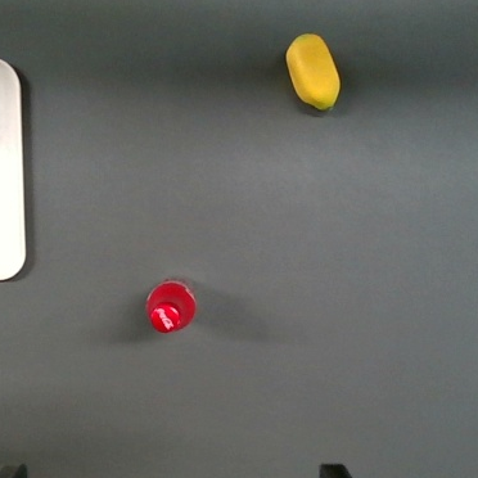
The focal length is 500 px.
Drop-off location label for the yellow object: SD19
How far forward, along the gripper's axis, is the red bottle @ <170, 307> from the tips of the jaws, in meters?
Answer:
0.306 metres
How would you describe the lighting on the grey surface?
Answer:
Dim, with soft shadows
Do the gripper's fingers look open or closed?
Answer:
Open, with the fingers apart
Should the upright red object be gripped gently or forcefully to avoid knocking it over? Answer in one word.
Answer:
Gently
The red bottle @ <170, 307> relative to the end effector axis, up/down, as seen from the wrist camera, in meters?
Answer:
0.011 metres up
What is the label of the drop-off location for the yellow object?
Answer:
SD19
